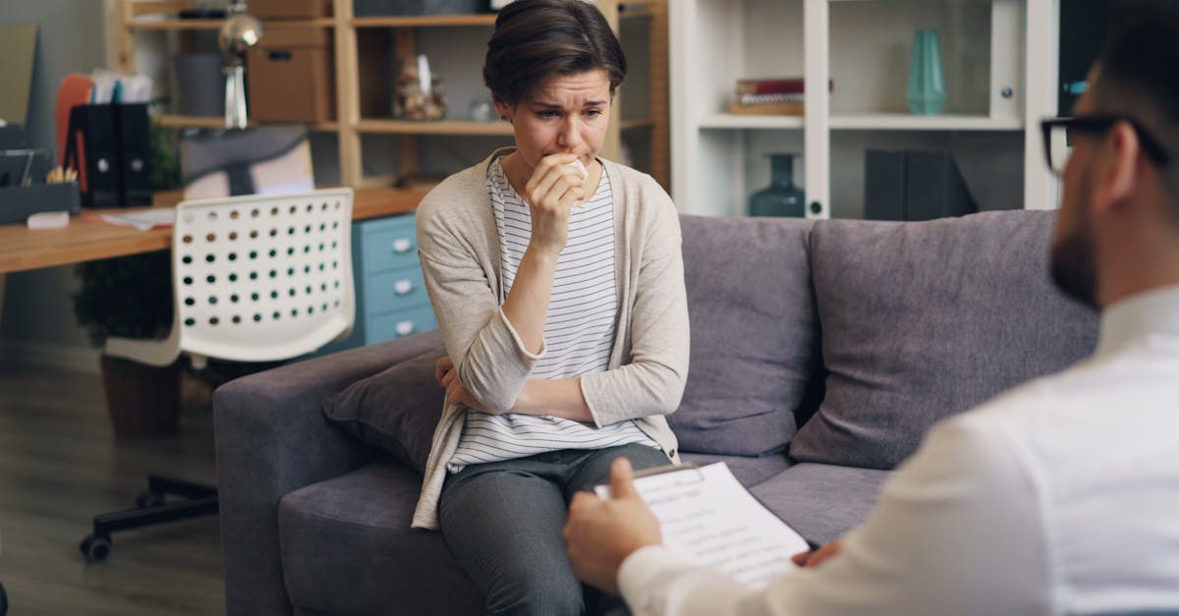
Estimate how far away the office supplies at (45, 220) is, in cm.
318.8
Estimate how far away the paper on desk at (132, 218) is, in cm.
328.3
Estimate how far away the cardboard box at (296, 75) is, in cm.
418.0
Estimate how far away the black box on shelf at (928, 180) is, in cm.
335.4
